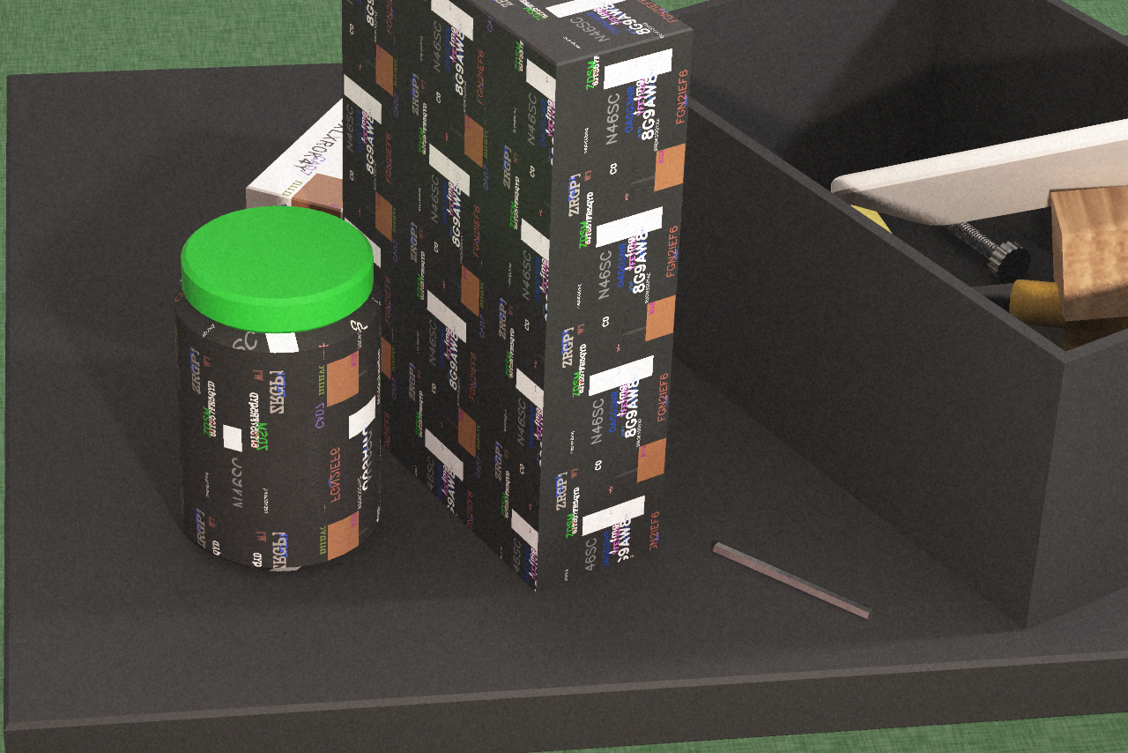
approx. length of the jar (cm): 14
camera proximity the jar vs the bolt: jar
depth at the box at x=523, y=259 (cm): 112
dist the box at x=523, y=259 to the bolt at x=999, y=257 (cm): 33
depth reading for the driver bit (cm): 119
